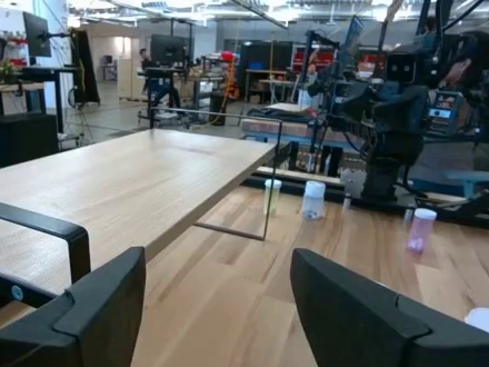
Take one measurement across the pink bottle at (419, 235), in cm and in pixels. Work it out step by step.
Physical span ~ 6.5 cm
Endpoints: (416, 251), (426, 209)
Span in the image = sqrt((426 - 416)**2 + (251 - 209)**2) = 43 px
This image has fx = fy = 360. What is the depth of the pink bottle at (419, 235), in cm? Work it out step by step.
Depth = focal length * physical span / span in the image = 360 * 6.5 / 43 = 54.4 cm
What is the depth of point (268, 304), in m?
0.398
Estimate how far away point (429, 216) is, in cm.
51.0
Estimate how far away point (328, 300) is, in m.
0.084
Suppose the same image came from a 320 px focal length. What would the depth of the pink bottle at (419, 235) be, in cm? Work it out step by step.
Depth = focal length * physical span / span in the image = 320 * 6.5 / 43 = 48.4 cm
